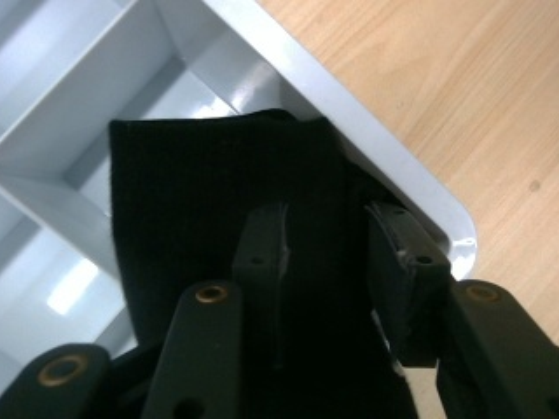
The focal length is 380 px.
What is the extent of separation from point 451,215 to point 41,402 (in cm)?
9.7

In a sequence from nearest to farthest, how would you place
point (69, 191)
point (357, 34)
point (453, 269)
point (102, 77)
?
1. point (453, 269)
2. point (102, 77)
3. point (69, 191)
4. point (357, 34)

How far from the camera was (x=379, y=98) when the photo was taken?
0.182 meters

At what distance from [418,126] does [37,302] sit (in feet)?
0.628

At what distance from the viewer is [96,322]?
0.167m

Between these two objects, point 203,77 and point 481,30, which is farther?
point 481,30

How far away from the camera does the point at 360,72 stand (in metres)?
0.180

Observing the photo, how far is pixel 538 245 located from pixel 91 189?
8.72 inches

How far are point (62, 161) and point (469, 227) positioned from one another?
149mm

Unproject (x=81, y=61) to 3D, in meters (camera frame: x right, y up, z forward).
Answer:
(-0.060, 0.045, 0.115)

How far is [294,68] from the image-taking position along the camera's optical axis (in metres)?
0.095

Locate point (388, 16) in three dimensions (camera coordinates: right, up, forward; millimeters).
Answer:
(53, 94, 181)

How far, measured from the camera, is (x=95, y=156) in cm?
16.4

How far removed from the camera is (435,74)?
185mm

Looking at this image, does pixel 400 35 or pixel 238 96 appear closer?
pixel 238 96

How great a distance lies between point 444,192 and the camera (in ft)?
0.332

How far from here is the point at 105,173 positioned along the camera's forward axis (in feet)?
0.541
